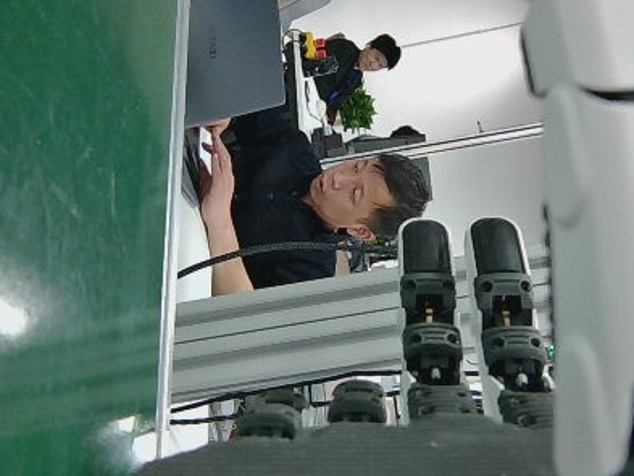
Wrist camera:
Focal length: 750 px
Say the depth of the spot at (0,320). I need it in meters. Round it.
0.22 m
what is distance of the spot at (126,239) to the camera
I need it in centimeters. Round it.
32 cm
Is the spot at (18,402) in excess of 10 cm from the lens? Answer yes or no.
yes
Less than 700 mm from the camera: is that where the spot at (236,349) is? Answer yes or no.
yes
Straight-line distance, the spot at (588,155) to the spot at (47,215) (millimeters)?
216 mm
